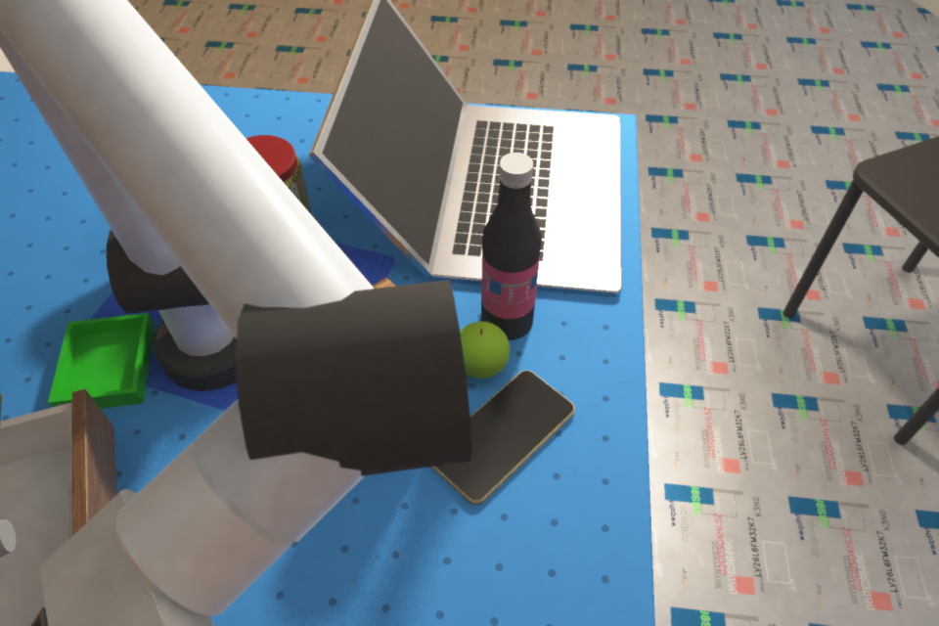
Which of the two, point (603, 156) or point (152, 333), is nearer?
point (152, 333)

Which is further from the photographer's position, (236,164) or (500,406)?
(500,406)

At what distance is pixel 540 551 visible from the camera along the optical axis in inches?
26.76

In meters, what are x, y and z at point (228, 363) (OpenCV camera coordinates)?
(-0.252, 0.053, 0.770)

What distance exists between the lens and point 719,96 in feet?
7.81

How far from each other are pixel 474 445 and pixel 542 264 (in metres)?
0.26

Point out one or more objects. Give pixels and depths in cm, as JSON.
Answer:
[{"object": "phone", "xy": [507, 435], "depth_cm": 74.5}, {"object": "tray", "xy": [105, 360], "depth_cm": 81.1}]

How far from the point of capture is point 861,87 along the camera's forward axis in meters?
2.41

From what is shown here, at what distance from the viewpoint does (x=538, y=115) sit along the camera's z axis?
106.7cm

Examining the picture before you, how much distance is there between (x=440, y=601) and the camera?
0.65 metres

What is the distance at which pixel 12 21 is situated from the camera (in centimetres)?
39.2

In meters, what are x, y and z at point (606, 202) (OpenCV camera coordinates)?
(0.178, -0.142, 0.952)

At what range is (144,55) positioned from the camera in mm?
378

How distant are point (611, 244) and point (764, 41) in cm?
207.0

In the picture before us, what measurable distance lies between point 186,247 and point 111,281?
0.37 meters

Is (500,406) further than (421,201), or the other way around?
(421,201)

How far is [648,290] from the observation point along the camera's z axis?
187.1 cm

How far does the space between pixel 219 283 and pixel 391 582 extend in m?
0.42
